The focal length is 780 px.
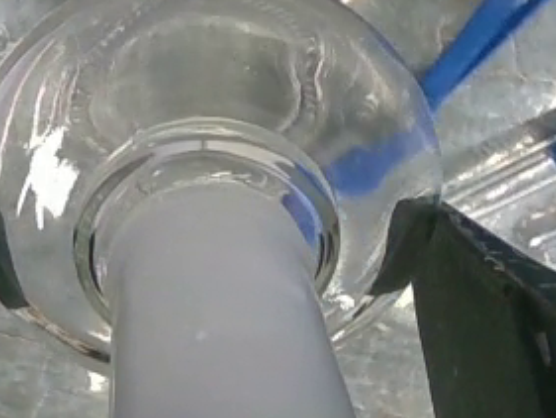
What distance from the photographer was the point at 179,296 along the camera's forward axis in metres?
0.096

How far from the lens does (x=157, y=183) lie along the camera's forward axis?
0.116 metres

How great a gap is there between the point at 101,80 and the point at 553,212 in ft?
0.589

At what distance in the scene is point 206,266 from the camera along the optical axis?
99mm

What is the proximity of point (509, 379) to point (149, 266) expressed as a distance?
1.86 inches

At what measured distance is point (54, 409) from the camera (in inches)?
10.60

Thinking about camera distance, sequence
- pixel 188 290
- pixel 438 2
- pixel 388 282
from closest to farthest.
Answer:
pixel 188 290 → pixel 388 282 → pixel 438 2

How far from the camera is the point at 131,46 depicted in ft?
0.383

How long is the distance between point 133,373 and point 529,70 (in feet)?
0.557

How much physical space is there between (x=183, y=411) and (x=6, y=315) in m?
0.176

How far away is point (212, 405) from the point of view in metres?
0.086

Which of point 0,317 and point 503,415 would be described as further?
point 0,317

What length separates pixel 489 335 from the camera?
10.6 centimetres

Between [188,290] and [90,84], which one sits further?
[90,84]

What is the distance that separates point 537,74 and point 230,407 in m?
0.171

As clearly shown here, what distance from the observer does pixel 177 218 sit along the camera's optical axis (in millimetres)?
108

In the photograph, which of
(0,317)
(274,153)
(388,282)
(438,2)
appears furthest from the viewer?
(0,317)

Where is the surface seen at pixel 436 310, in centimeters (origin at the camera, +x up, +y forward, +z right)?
(-1.6, 13.0, 2.5)

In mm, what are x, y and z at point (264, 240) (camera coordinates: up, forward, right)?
(-4, 105, -2)

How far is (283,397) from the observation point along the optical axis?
88mm

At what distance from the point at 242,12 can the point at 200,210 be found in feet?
0.108

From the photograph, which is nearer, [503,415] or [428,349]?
[503,415]

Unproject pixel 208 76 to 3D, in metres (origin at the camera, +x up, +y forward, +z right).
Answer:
(0.020, 0.116, -0.011)
